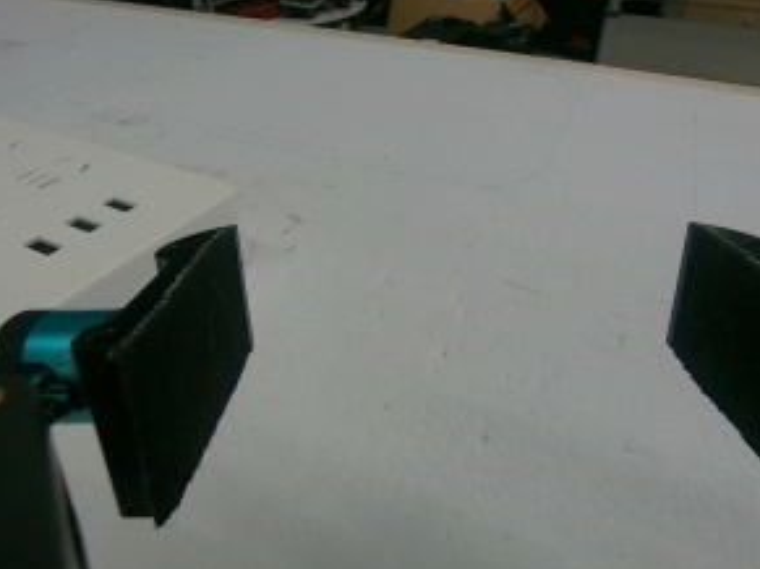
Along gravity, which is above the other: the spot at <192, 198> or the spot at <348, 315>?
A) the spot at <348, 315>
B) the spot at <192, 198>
B
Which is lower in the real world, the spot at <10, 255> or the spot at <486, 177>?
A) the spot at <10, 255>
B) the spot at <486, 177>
B
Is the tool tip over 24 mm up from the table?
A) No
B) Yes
B
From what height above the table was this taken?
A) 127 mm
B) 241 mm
A
